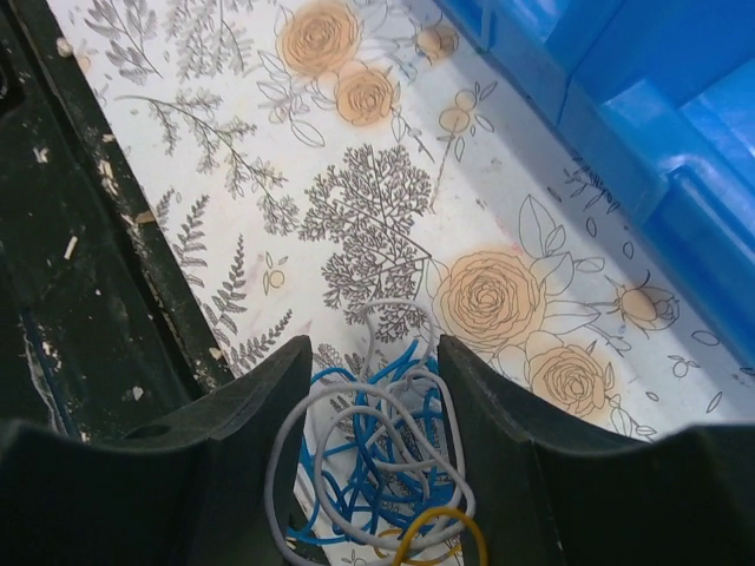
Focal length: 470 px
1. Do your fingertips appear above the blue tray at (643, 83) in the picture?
no
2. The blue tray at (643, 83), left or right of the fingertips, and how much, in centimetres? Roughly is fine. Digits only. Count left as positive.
-7
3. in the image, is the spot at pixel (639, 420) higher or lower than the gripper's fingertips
lower
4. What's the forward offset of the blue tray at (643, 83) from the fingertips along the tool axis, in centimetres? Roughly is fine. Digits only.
4
